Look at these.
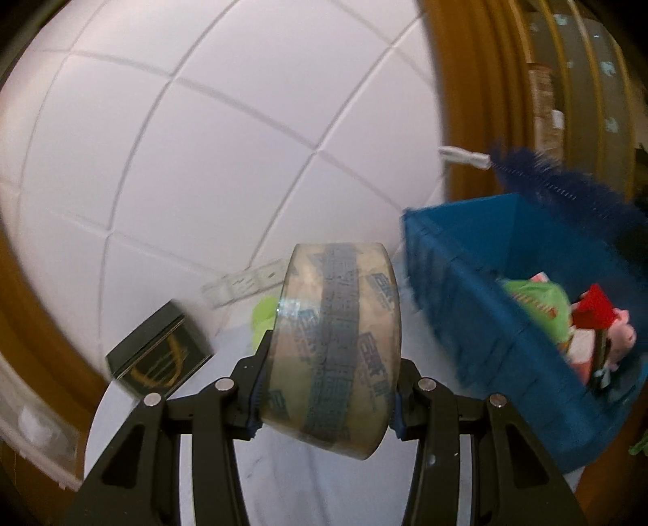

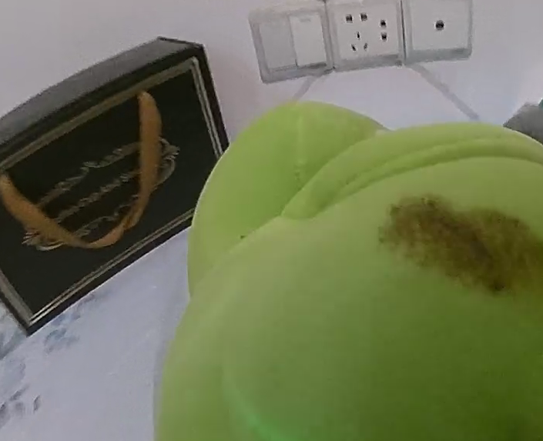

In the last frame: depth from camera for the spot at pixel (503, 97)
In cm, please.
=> 55.3 cm
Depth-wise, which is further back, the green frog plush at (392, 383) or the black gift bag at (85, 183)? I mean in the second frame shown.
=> the black gift bag
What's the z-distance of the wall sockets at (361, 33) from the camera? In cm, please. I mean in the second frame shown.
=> 50.8 cm
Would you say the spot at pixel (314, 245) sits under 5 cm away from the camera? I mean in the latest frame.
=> nope
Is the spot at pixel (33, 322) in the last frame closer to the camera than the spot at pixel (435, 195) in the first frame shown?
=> yep
